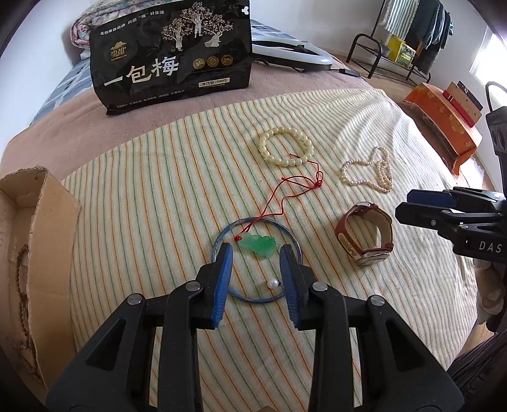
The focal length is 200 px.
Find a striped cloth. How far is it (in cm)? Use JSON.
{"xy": [158, 177], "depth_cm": 17.2}
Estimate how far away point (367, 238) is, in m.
0.165
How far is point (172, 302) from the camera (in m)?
0.065
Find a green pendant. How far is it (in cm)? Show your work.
Pixel: (258, 244)
Endpoints: (255, 254), (258, 234)
Size in the image = √((258 − 255)² + (254 − 234)²) = 20 px
True size ≈ 1.6 cm
Depth = focal length × true size / size in the image = 200 × 1.6 / 20 = 16.0 cm
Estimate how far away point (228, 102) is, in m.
0.248
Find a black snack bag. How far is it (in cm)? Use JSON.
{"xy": [171, 57], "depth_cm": 19.8}
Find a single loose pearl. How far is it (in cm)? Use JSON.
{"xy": [272, 284], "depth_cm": 13.8}
